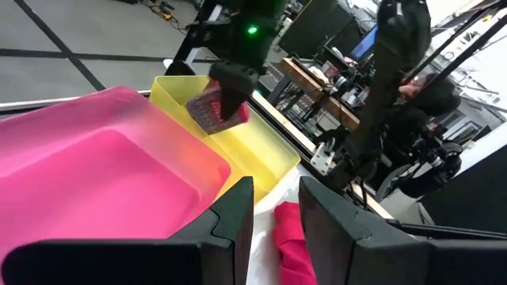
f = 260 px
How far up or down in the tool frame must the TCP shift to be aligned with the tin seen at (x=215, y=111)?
2.3cm down.
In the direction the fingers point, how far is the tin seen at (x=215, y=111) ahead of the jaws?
25.8cm.
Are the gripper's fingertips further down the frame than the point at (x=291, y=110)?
Yes.
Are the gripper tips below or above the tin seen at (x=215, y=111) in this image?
Below.
